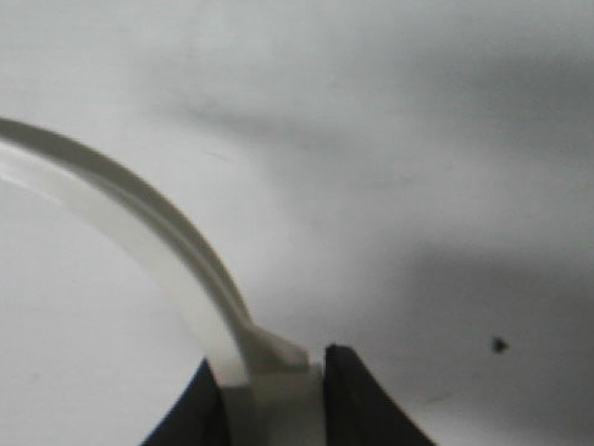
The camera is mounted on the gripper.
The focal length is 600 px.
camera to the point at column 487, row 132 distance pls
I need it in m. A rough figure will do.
0.18 meters
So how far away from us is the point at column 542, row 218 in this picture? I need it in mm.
187 millimeters
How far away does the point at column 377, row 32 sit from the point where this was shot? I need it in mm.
182 millimeters
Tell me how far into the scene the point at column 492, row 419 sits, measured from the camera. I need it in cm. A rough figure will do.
20 centimeters
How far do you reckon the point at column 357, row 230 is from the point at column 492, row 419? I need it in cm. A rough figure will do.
8 centimeters
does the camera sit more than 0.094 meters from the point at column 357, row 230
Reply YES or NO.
YES
